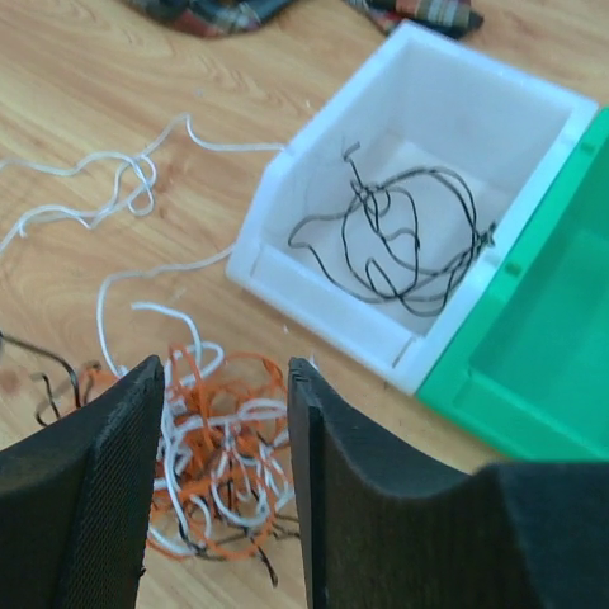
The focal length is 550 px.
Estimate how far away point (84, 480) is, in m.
0.075
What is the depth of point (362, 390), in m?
0.303
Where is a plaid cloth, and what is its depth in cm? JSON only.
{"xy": [215, 24], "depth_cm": 43.2}
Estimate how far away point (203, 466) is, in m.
0.272
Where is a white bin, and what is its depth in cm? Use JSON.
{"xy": [434, 107], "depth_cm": 34.3}
